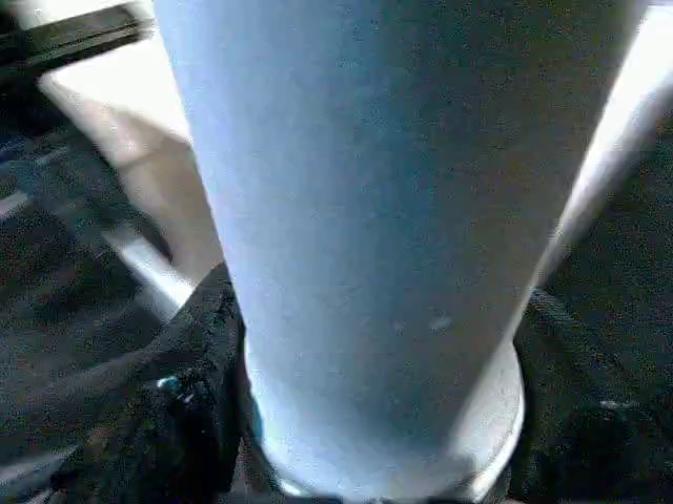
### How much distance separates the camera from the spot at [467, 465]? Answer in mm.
73 millimeters

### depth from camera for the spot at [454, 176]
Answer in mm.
41 millimeters

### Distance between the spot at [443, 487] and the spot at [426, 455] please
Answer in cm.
0.8 centimeters

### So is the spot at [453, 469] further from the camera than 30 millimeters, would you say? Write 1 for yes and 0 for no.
1

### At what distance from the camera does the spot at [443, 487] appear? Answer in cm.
7.3 centimeters

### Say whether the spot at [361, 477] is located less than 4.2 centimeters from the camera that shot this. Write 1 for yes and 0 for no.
0

